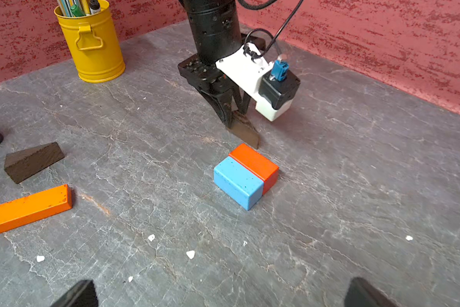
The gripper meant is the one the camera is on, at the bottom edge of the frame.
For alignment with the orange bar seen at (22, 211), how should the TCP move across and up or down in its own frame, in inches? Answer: left 8.9; down 4.1
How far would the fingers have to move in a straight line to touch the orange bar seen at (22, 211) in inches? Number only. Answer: 11.9
